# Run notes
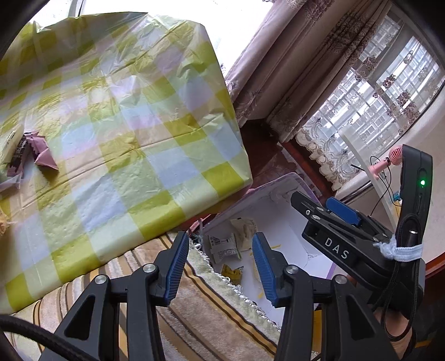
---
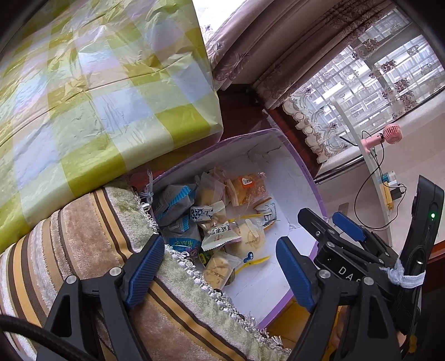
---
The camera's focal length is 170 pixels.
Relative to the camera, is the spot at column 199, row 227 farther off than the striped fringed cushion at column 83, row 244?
Yes.

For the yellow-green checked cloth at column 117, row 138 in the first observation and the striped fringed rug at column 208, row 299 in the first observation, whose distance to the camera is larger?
The yellow-green checked cloth.

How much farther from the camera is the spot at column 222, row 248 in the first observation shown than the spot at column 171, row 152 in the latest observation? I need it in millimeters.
145 mm.

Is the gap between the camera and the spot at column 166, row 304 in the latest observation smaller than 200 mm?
Yes.

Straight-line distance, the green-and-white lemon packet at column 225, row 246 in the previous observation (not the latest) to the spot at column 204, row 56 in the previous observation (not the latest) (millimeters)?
Around 377 mm.

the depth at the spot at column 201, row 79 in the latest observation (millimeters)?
Around 197 mm.

